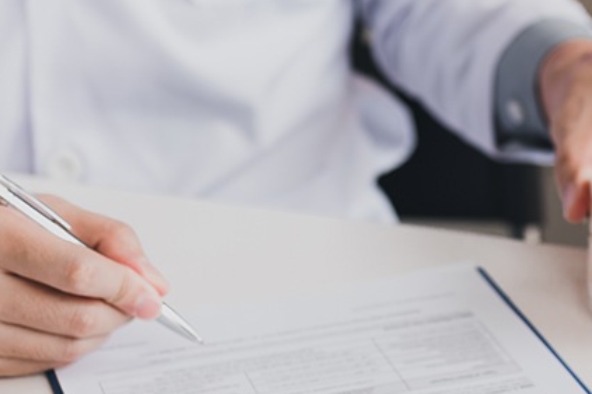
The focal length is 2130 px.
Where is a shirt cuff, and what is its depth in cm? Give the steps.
Pixel: (525, 83)
Edge pixels: (504, 150), (553, 18)
Size in pixels = √((553 − 504)² + (150 − 18)²) = 141 px
True size ≈ 7.8 cm
Depth = focal length × true size ÷ size in pixels = 2130 × 7.8 ÷ 141 = 117.8 cm
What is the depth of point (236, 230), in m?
1.03
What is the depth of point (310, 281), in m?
0.97
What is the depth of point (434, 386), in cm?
87.6
